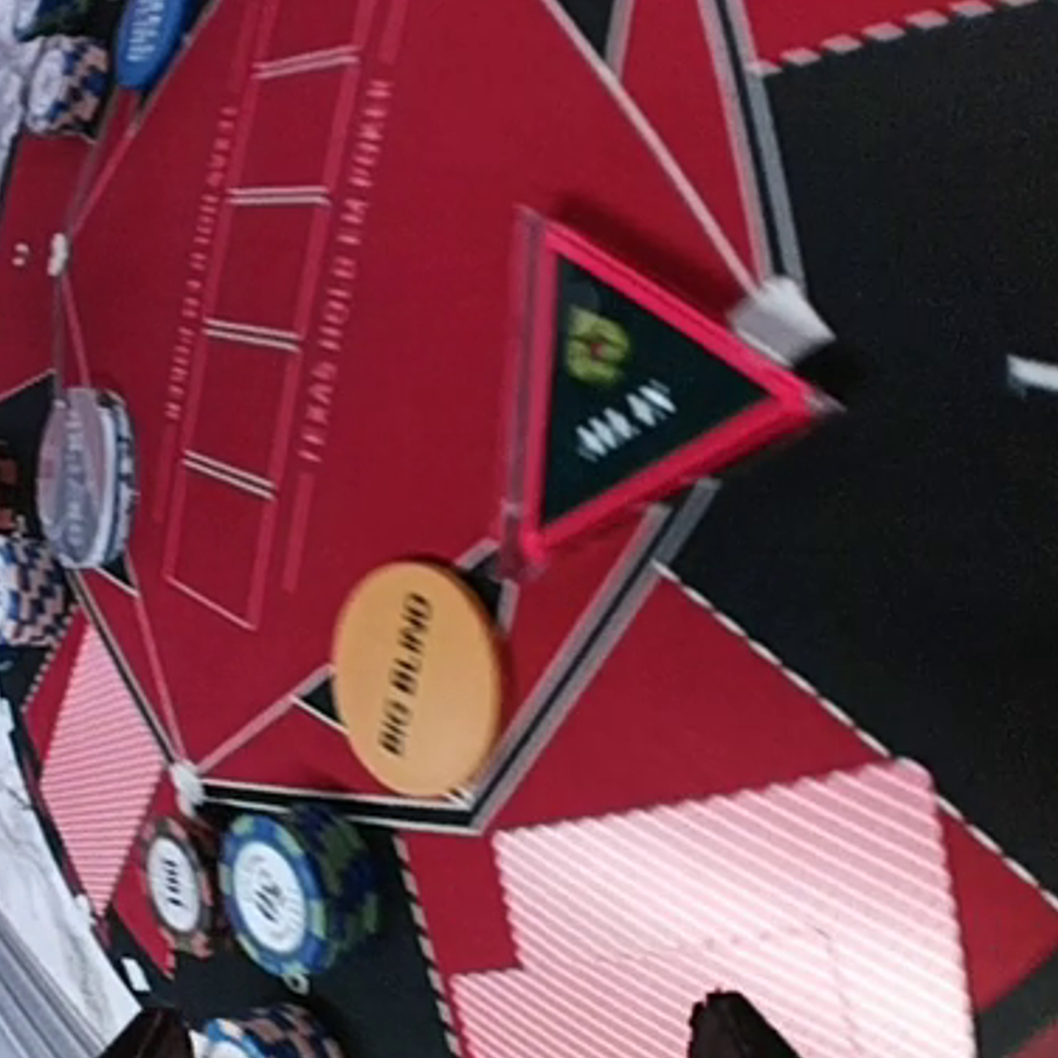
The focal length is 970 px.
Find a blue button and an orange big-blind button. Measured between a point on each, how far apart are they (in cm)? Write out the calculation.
Blue button: pixel (153, 23), depth ≈ 28.6 cm
Orange big-blind button: pixel (420, 679), depth ≈ 19.7 cm
Offset across the image ≈ 22.6 cm
Depth offset = 28.6 - 19.7 = 8.9 cm
Total distance = √(offset across the image² + depth offset²) = √(22.6² + 8.9²) = 24.3 cm
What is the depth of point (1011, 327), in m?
0.12
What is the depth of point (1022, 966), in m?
0.12
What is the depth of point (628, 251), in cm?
16.5
